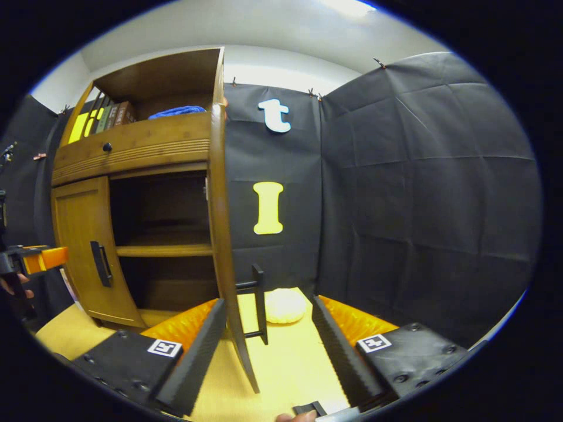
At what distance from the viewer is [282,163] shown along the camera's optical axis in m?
1.109

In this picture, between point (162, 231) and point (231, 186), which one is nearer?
point (162, 231)

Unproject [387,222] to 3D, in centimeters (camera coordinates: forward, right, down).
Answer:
(77.6, 49.4, 5.6)

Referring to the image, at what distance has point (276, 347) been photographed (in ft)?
1.469

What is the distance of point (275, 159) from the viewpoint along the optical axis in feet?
3.579

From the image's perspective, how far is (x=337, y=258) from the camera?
1.091 meters

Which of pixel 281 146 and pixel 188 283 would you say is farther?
pixel 281 146

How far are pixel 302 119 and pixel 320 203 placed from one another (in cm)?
67.4

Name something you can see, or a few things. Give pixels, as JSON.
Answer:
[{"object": "worktop", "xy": [292, 363]}]

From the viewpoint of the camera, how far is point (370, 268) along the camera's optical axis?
33.51 inches

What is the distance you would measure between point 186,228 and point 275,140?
775 millimetres

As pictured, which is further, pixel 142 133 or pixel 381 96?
pixel 381 96

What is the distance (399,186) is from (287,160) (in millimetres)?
675

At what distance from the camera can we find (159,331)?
0.228 ft

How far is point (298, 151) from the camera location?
45.19 inches

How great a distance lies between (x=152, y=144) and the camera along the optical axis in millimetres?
344

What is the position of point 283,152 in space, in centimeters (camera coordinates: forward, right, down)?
(110.8, 1.8, -40.7)

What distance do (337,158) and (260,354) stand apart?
1.158 metres
